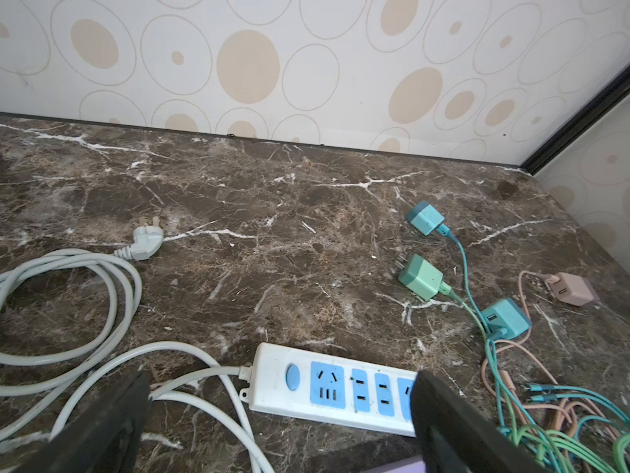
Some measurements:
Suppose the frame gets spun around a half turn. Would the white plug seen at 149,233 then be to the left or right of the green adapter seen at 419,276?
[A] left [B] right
B
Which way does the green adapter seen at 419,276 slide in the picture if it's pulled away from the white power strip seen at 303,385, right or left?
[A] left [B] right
B
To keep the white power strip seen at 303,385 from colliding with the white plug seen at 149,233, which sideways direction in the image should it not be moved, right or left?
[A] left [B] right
A
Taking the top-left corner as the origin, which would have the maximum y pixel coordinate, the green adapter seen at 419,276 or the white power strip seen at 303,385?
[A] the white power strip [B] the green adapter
A
